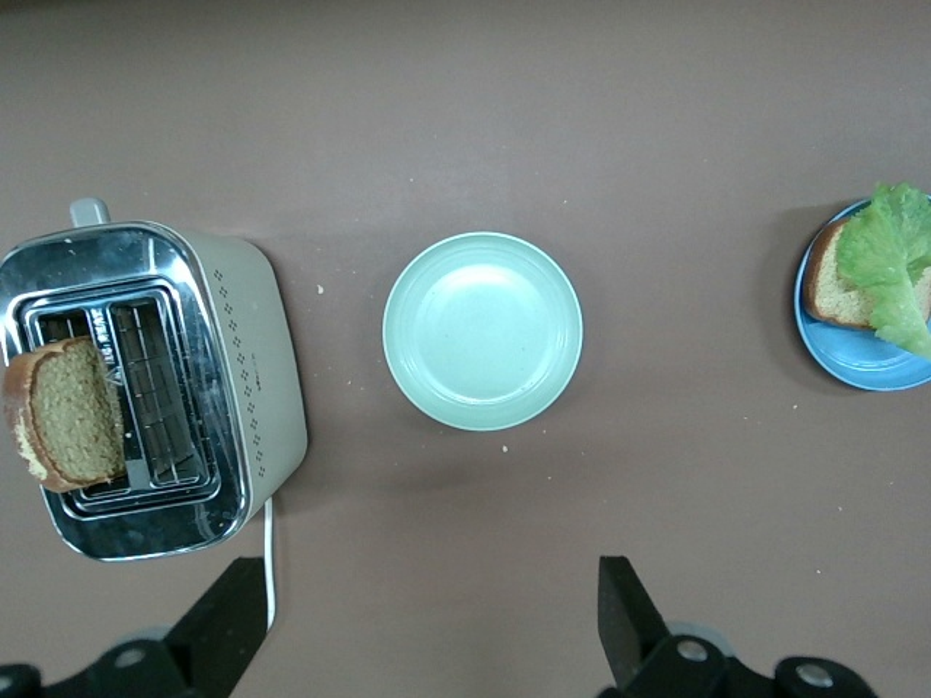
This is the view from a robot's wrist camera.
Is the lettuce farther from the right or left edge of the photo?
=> left
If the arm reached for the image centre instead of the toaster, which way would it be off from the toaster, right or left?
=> right
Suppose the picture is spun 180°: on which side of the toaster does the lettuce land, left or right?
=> left
